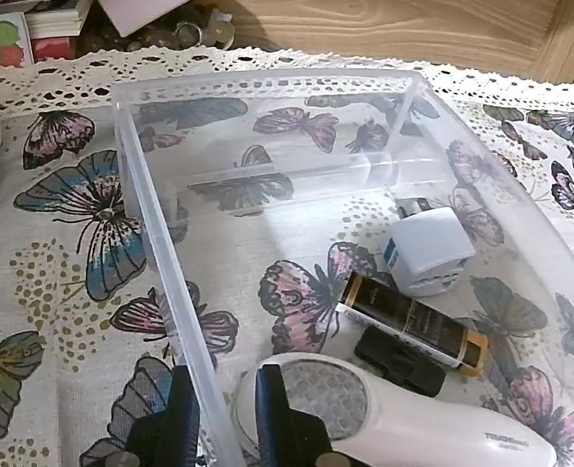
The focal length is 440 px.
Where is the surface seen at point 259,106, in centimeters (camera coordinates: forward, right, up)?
(20.1, -1.2, 6.0)

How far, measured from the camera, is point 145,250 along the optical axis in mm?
208

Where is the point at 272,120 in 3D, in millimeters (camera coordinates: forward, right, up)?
(211, -6, 55)

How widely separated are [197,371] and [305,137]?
0.16 m

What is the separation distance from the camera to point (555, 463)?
0.16 metres

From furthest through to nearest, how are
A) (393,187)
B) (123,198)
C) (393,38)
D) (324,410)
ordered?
1. (393,38)
2. (393,187)
3. (123,198)
4. (324,410)

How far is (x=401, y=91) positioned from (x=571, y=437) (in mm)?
204

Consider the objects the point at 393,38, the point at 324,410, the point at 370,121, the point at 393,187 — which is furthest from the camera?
the point at 393,38

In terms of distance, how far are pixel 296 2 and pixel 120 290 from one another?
30.1cm

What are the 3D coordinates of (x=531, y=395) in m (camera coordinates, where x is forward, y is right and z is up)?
(0.192, 0.130, -0.079)

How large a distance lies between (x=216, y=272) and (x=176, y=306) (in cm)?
9.7

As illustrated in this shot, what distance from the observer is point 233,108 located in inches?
7.67

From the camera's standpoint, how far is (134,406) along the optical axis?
0.16 metres

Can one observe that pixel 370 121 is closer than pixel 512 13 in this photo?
Yes

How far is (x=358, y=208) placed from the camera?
9.98 inches

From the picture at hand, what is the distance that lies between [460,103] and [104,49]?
0.978 feet

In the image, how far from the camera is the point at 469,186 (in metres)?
0.21

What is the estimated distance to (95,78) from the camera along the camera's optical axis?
0.784ft

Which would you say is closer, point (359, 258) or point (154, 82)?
point (154, 82)

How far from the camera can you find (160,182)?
21.2 cm

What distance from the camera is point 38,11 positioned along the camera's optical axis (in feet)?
0.65

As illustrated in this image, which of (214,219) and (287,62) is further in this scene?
(287,62)
